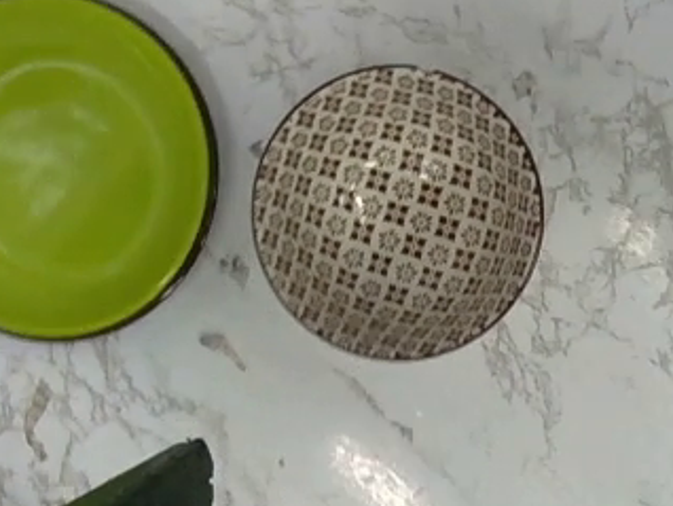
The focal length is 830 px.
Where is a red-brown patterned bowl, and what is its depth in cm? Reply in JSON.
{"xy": [396, 187], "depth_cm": 29.8}
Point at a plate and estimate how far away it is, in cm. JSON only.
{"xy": [49, 149], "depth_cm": 38.4}
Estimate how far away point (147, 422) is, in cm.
40.6
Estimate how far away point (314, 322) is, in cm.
33.1
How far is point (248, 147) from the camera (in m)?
0.39
